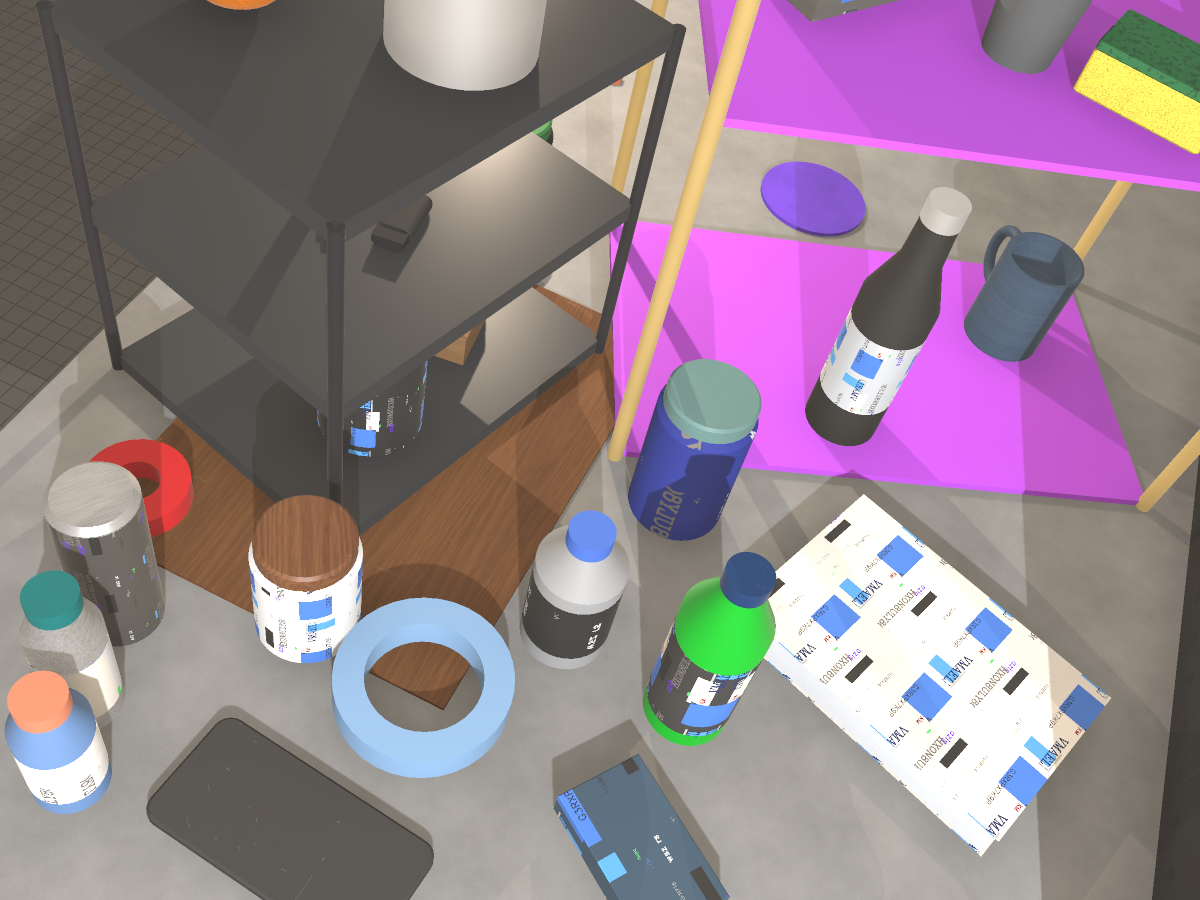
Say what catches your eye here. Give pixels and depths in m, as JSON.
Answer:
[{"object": "bottle", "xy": [71, 641], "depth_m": 0.670}]

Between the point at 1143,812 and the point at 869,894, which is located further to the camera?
the point at 1143,812

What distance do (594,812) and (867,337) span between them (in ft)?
1.294

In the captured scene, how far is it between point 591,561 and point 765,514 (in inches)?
9.05

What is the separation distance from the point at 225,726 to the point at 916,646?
0.463 metres

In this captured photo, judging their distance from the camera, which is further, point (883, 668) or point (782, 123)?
point (883, 668)

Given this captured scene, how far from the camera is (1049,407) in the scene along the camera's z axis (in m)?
1.052

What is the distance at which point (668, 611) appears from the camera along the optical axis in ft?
2.843

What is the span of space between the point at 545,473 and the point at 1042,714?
0.390 m

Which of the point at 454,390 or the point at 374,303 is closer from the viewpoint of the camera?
the point at 374,303

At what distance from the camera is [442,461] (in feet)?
2.931

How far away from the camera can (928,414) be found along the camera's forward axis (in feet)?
3.353

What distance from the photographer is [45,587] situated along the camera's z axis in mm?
659

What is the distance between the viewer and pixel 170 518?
0.827 meters

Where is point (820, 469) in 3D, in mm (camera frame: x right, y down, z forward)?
(174, 15, 964)

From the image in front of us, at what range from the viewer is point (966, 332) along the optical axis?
1.091 metres

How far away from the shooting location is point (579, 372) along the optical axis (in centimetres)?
98.8

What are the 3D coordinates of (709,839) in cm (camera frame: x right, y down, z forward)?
(6.9, 24.5, 76.8)
